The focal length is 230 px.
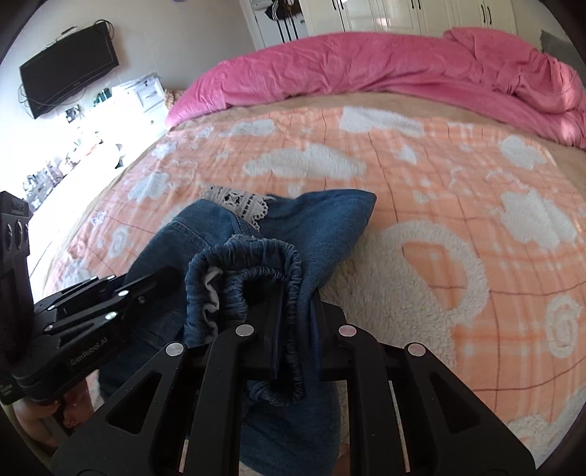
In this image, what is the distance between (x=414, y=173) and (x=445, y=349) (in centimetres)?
19.5

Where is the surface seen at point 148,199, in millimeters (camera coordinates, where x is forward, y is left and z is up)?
(346, 263, 61)

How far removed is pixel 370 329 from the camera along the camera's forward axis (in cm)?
14.0

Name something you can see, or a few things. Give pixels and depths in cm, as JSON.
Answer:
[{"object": "elastic waistband", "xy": [256, 264], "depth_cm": 11.4}, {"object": "peach blanket", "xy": [421, 175], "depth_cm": 22.4}]

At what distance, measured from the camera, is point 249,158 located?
1.142 feet

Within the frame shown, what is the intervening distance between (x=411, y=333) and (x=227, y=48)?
10.366 ft

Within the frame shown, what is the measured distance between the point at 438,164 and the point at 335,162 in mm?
137

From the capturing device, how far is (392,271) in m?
0.166

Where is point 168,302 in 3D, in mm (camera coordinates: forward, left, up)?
(137, 88, -50)

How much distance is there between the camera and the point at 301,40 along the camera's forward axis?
0.526 m

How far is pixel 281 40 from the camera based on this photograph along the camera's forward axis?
7.660 ft

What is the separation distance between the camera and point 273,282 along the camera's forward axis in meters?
0.109

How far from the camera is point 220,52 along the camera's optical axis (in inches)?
76.48

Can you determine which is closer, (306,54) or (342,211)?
(342,211)

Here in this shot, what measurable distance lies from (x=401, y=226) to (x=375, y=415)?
18.0 centimetres

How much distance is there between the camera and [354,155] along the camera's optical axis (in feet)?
0.924

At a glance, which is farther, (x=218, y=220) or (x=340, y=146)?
(x=340, y=146)

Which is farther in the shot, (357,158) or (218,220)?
(357,158)
